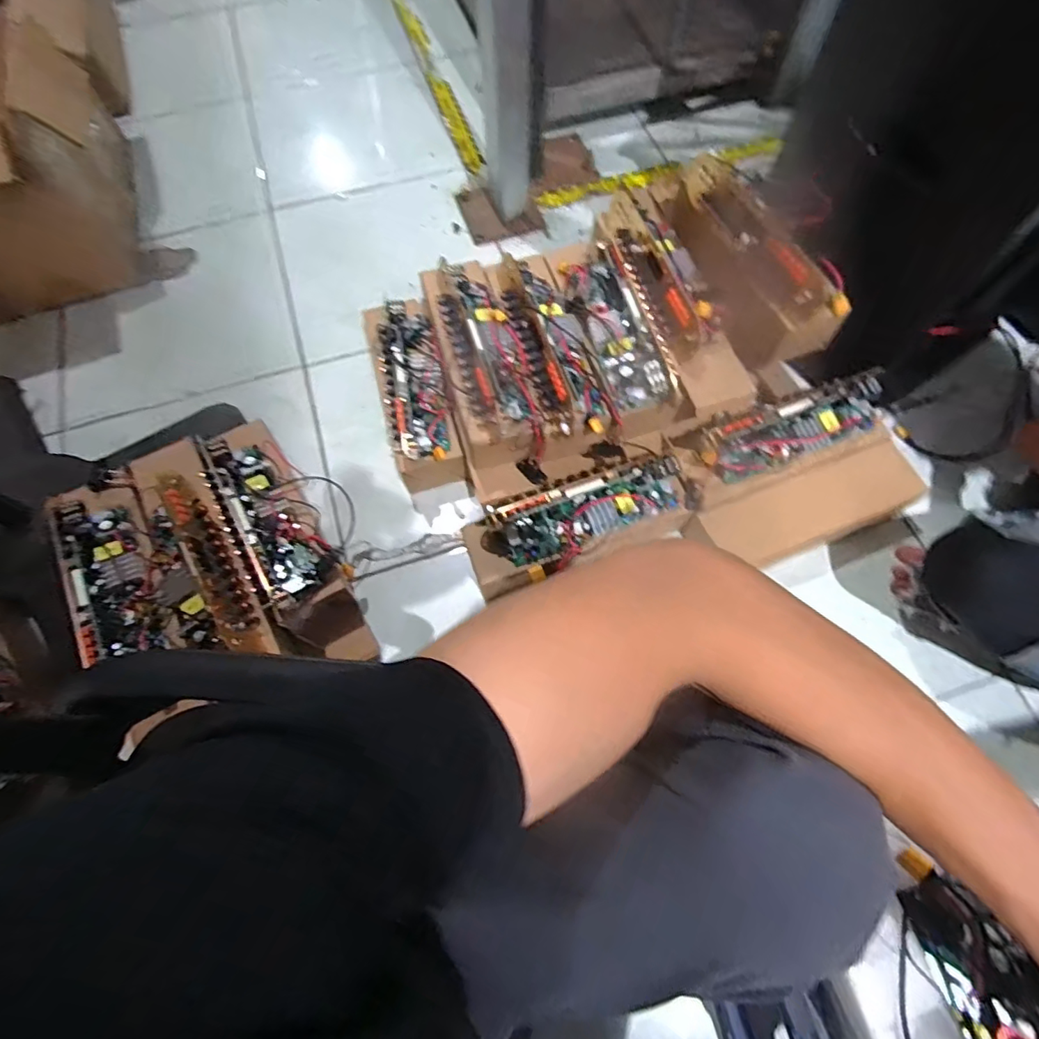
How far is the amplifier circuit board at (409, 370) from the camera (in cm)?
79.7
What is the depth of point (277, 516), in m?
0.693
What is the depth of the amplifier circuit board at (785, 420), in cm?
74.3
